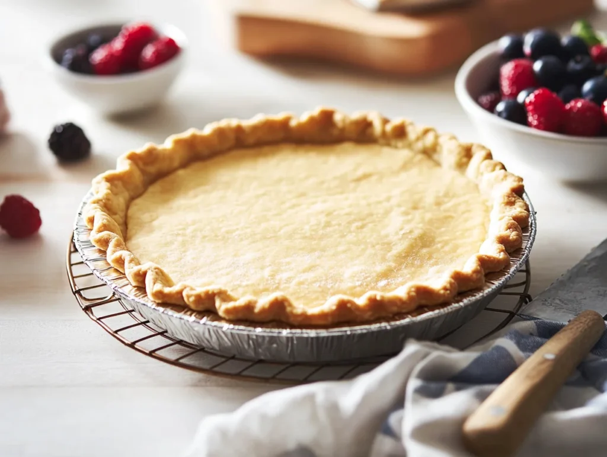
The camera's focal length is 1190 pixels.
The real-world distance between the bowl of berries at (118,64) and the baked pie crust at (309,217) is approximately 9 in.
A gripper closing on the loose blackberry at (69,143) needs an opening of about 1 in.
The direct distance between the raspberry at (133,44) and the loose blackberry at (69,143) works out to 4 in.
